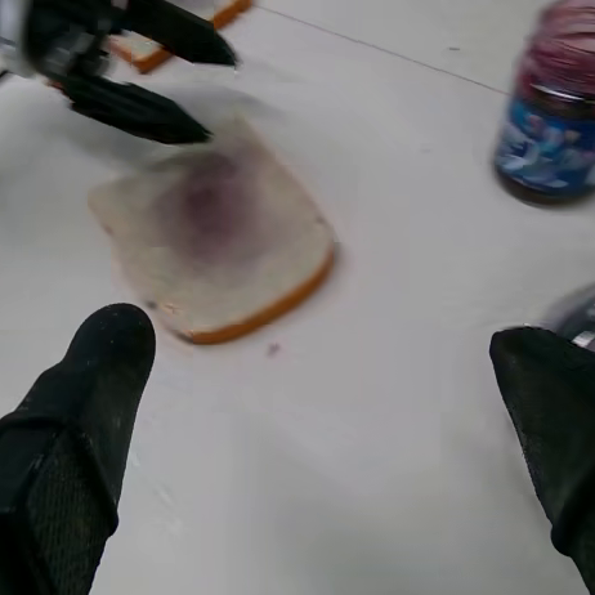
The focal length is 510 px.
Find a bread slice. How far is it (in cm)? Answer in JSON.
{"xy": [222, 241], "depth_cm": 25.8}
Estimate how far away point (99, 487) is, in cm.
7.1
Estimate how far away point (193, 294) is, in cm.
24.4
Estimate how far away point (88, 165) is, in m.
0.32
